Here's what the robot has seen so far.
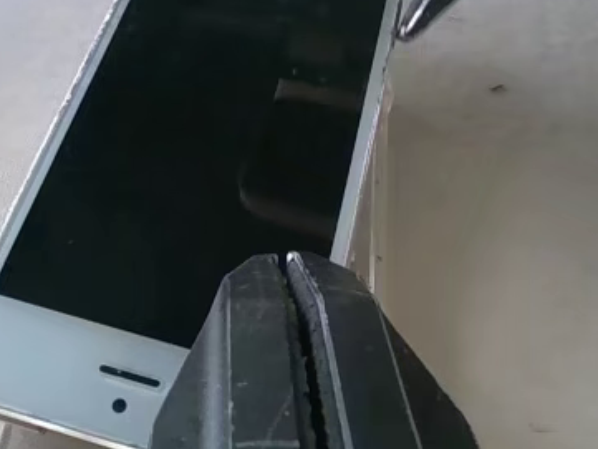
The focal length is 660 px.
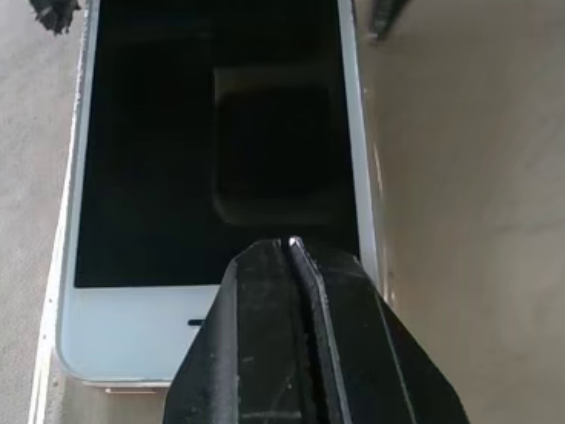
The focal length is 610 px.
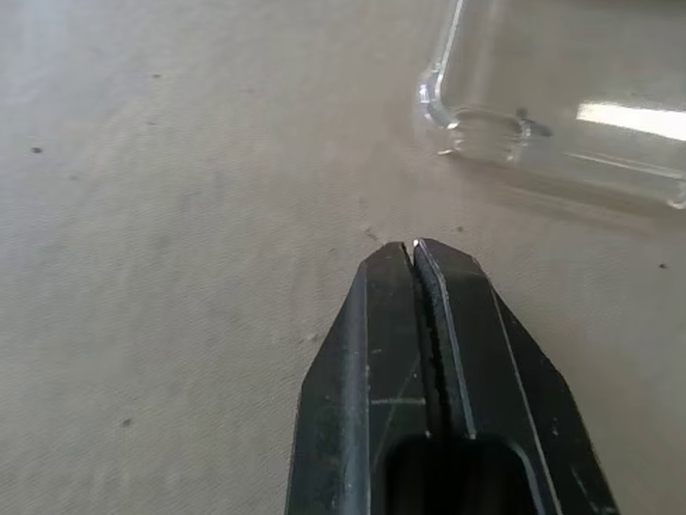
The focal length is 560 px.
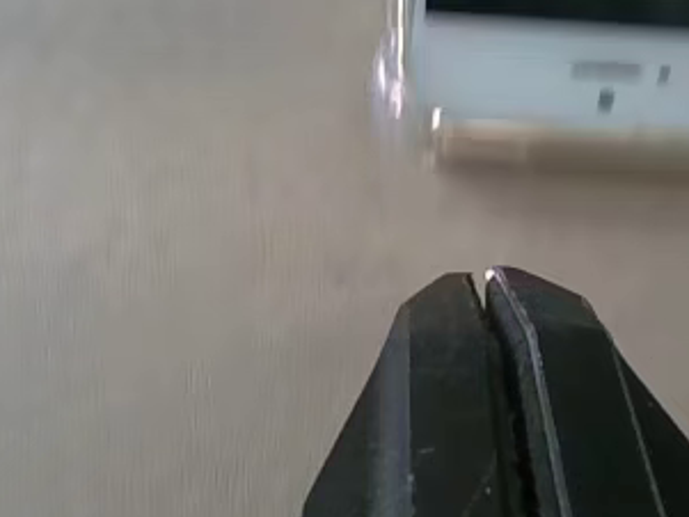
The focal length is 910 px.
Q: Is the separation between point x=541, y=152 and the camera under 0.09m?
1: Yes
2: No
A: 2
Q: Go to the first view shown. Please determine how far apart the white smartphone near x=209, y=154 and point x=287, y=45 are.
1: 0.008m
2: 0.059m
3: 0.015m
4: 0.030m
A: 4
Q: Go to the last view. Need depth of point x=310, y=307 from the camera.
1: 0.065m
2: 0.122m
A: 2
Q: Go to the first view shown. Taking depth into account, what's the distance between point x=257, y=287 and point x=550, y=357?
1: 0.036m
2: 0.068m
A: 2
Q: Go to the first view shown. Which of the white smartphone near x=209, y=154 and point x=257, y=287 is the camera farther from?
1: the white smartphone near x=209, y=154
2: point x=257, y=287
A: 1
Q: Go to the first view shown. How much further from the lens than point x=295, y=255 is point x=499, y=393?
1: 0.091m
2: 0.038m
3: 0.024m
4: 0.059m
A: 3
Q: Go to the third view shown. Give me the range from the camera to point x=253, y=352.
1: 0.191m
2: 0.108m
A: 2
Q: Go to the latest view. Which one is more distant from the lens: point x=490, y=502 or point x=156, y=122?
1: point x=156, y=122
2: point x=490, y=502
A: 1
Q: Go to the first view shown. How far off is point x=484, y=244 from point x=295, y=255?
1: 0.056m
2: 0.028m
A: 1
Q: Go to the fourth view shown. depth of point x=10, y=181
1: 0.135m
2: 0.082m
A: 1
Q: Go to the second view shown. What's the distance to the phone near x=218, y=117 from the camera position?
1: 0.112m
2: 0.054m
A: 1
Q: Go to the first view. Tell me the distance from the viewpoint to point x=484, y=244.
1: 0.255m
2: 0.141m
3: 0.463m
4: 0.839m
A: 2
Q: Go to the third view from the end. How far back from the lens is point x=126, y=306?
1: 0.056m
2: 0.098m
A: 2
